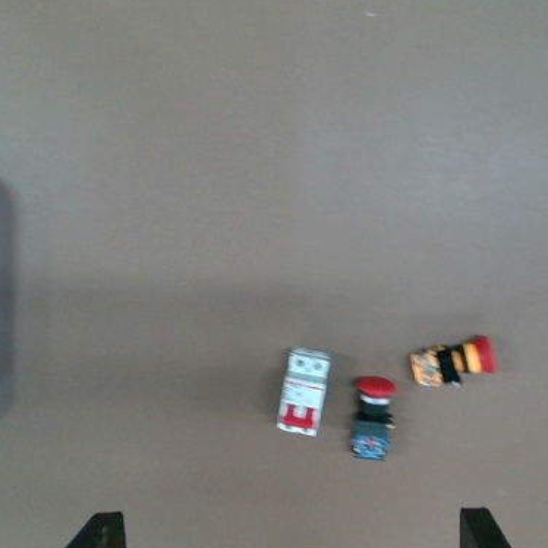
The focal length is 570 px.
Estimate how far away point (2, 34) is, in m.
0.546
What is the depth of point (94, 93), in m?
0.550
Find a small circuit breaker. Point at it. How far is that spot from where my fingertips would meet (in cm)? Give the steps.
Where the fingertips would meet: pixel (293, 519), depth ≈ 16.4 cm
Small circuit breaker: pixel (305, 390), depth ≈ 51.9 cm
Forward = object depth - fingertip depth = 51.9 - 16.4 = 35.5 cm
Right of the fingertips ≈ -1.2 cm
Down from the fingertips ≈ 1.1 cm
Distance = sqrt(forward^2 + right^2 + down^2) = sqrt(35.5^2 + (-1.2)^2 + 1.1^2) = 35.5 cm
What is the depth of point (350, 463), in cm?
59.4
